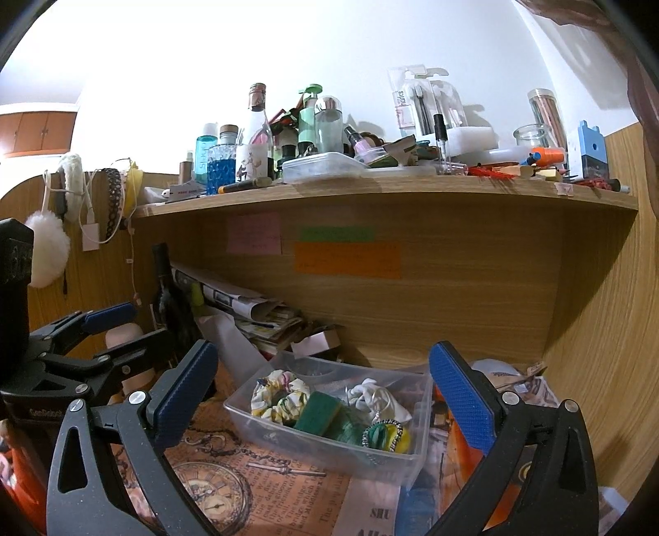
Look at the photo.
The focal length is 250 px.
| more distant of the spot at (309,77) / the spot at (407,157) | spot at (309,77) |
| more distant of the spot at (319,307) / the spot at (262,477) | spot at (319,307) |
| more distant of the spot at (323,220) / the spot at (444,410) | spot at (323,220) |
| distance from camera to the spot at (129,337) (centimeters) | 33 |
